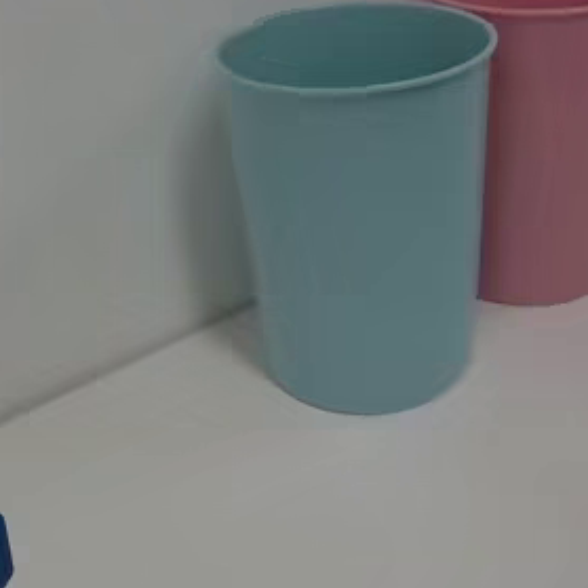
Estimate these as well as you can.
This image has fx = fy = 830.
Q: the light blue bin near x=359, y=169, width
I need it in cm. No need to be exact.
A: ~14 centimetres.
Q: How big is the light blue bin near x=359, y=169 along its longest side (cm)? No need to be exact.
A: ~27 centimetres.
Q: What's the distance to the pink bin near x=570, y=62 from the camera position (cm)? No need to be exact.
A: ~52 centimetres.
